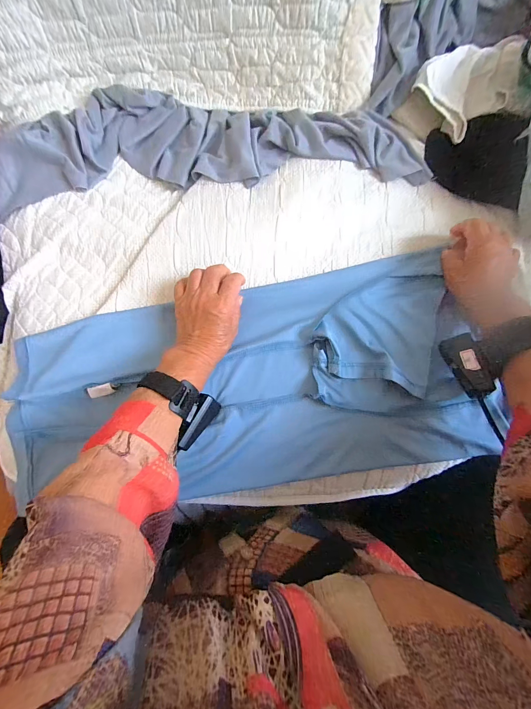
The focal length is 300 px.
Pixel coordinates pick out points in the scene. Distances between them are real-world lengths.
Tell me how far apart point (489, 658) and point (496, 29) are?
803 millimetres

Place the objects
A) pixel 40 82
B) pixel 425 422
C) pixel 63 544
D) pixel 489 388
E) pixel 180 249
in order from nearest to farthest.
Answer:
pixel 63 544, pixel 489 388, pixel 425 422, pixel 180 249, pixel 40 82

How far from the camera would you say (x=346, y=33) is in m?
0.44

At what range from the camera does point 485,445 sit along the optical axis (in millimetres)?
352

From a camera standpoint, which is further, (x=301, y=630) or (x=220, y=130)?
(x=220, y=130)

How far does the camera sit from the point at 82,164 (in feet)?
1.44

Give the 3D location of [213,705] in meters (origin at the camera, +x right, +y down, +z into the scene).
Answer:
(-0.029, 0.197, 0.162)

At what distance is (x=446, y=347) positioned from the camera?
35.3cm

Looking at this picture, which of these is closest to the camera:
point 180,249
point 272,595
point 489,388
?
point 272,595

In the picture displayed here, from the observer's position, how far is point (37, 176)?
44.0cm

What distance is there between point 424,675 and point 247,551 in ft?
0.59

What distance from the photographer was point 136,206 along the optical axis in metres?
0.44

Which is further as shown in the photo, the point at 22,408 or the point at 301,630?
the point at 22,408

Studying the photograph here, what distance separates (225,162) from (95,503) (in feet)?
1.48

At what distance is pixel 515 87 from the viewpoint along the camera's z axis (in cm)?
44.3

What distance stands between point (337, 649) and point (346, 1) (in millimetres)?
722

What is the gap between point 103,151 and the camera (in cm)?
44.7

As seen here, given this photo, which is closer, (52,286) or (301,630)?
(301,630)

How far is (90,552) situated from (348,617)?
189mm

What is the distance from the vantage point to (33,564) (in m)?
0.18

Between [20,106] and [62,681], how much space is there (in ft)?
2.29

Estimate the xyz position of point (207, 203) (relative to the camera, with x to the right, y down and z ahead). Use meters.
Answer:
(-0.083, -0.214, 0.425)

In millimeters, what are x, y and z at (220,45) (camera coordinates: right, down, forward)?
(-69, -474, 463)
